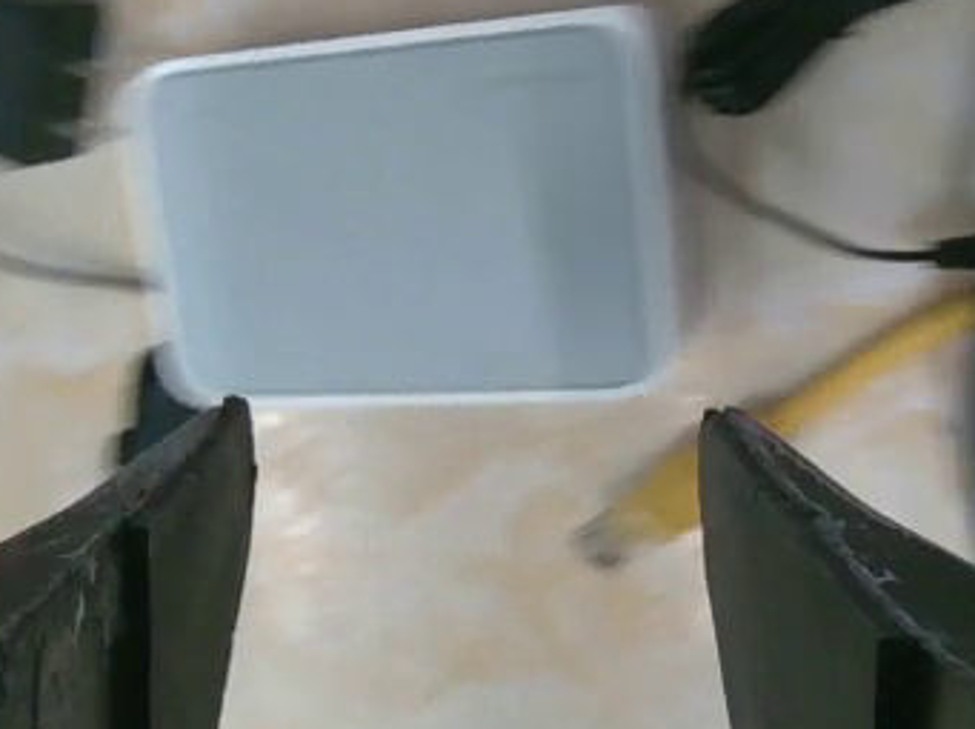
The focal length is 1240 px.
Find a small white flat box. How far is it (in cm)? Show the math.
Location: (410, 204)
Edge pixels: (388, 36), (424, 403)
Size in pixels = √((424 − 388)² + (403 − 36)²) = 369 px
Physical size ≈ 6.9 cm
Depth = focal length × physical size ÷ size in pixels = 1240 × 6.9 ÷ 369 = 23.2 cm
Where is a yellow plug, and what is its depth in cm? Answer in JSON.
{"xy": [633, 513], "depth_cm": 25.0}
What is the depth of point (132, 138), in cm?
26.8
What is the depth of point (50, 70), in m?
0.250
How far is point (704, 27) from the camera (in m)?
0.210
